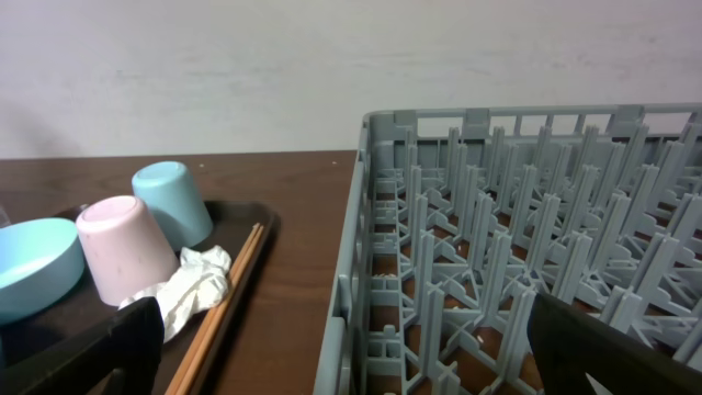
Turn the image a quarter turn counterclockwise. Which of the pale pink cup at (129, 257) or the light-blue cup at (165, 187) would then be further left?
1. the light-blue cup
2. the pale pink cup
1. the light-blue cup
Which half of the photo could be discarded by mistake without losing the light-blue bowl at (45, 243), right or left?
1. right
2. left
1. right
